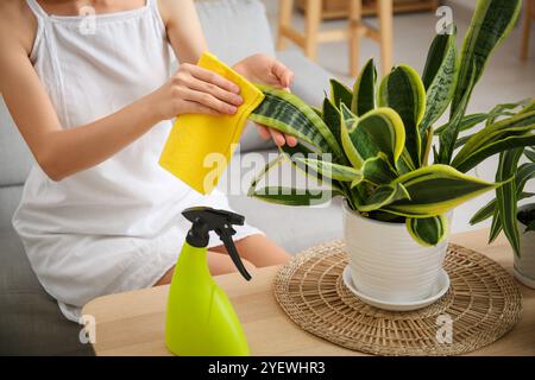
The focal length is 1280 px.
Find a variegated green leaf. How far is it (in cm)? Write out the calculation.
Position in the image: (436, 191)
Endpoints: (385, 208), (499, 184)
Size in the image = sqrt((499 - 385)^2 + (208 - 184)^2) = 116 px
True size ≈ 16.8 cm
Depth = focal length * true size / size in the image = 1280 * 16.8 / 116 = 185.4 cm
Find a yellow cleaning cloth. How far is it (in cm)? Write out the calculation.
Position in the image: (208, 134)
Endpoints: (184, 182), (239, 75)
Size in the image = sqrt((239 - 184)^2 + (182 - 75)^2) = 120 px
True size ≈ 18.8 cm
Depth = focal length * true size / size in the image = 1280 * 18.8 / 120 = 200.5 cm
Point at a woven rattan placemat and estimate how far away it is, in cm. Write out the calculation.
Position in the image: (401, 331)
Endpoints: (277, 298), (520, 312)
Size in the image = sqrt((520 - 277)^2 + (312 - 298)^2) = 243 px
True size ≈ 37.9 cm
Depth = focal length * true size / size in the image = 1280 * 37.9 / 243 = 199.6 cm
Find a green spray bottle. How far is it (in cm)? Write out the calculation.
Position in the image: (201, 292)
Endpoints: (201, 355), (207, 207)
Size in the image = sqrt((207 - 201)^2 + (355 - 207)^2) = 148 px
True size ≈ 21.7 cm
Depth = focal length * true size / size in the image = 1280 * 21.7 / 148 = 187.7 cm
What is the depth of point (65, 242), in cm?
250.1
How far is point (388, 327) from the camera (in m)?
1.963
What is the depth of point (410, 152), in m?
1.953
